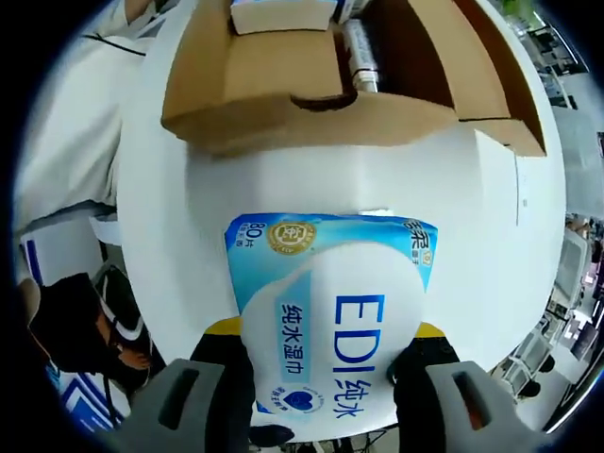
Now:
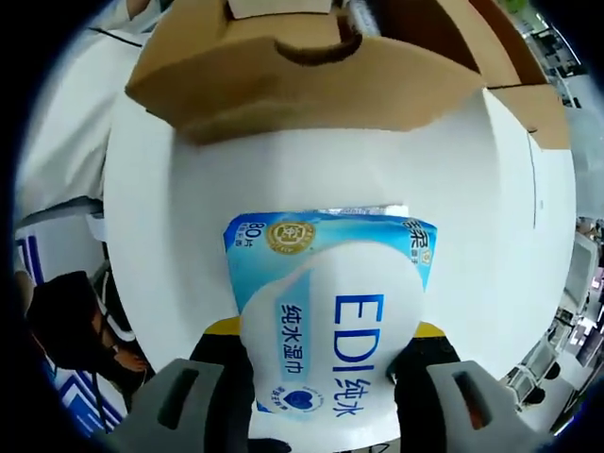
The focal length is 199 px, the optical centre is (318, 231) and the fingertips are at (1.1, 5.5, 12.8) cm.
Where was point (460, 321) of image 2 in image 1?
[456, 317]
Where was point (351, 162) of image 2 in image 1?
[346, 173]
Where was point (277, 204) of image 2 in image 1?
[277, 205]
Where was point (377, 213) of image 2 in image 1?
[374, 214]
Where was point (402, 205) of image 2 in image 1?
[388, 209]
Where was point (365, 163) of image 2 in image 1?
[359, 172]
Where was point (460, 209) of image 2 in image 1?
[444, 211]
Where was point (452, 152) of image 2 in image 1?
[437, 163]
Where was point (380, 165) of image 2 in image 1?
[371, 175]
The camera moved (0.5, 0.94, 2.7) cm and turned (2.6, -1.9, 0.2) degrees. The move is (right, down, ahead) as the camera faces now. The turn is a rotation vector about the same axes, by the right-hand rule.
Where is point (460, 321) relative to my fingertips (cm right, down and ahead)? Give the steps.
Match in image 1: (456, 317)
Lens distortion: too large to triangulate
Estimated depth: about 16.9 cm
Right of the camera: about 16.4 cm
Down from the camera: about 10.5 cm
Offset = (right, down, depth) - fingertips = (16.4, 10.5, 16.9) - (1.1, 5.5, 12.8) = (15.3, 5.0, 4.1) cm
Between the fingers? no
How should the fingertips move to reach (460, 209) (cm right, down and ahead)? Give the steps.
Match in image 1: (444, 211)
Lens distortion: too large to triangulate
Estimated depth: about 14.9 cm
Right of the camera: about 13.1 cm
Down from the camera: about -2.0 cm
Offset = (right, down, depth) - fingertips = (13.1, -2.0, 14.9) - (1.1, 5.5, 12.8) = (12.0, -7.5, 2.1) cm
Between the fingers? no
